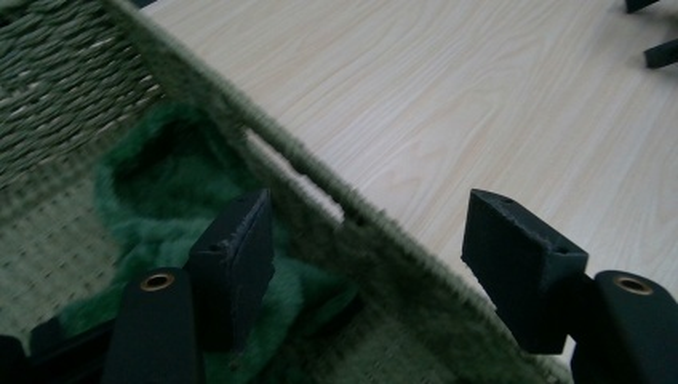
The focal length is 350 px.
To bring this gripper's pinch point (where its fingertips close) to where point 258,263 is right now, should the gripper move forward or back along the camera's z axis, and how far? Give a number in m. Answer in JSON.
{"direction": "back", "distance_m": 0.024}

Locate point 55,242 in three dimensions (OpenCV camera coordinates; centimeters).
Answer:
(-20.8, 3.7, 25.2)

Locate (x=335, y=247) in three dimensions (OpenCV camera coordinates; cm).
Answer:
(-0.3, 3.3, 21.1)

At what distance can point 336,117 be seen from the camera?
1.039 ft

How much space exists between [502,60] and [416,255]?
0.309 m

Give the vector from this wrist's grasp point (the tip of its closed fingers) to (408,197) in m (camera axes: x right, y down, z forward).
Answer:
(0.046, -0.003, 0.165)

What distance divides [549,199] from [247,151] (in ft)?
0.783

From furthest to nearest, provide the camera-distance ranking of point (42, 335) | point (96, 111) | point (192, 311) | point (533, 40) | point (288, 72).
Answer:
1. point (533, 40)
2. point (288, 72)
3. point (96, 111)
4. point (42, 335)
5. point (192, 311)

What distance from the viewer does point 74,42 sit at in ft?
0.783

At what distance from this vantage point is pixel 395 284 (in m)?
0.176

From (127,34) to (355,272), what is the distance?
23.9 cm

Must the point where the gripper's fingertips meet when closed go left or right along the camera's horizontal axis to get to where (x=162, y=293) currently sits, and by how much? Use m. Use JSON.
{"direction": "left", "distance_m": 0.043}

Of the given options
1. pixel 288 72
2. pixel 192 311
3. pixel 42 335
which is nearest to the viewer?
pixel 192 311

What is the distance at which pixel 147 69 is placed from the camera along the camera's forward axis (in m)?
0.287

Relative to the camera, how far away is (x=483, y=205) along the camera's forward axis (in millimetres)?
94

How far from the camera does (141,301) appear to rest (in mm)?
62

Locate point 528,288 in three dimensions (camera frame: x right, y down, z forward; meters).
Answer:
(0.041, 0.021, 0.075)

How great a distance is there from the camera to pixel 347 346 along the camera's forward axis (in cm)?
22.3

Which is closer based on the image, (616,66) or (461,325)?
(461,325)

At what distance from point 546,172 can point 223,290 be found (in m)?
0.300

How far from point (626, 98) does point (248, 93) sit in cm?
36.6

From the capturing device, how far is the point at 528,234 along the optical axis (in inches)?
2.96

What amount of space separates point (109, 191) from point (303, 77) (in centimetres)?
20.7

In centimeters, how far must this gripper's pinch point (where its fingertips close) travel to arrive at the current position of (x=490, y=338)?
7.5

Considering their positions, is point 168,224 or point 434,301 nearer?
point 434,301

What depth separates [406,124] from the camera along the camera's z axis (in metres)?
0.315
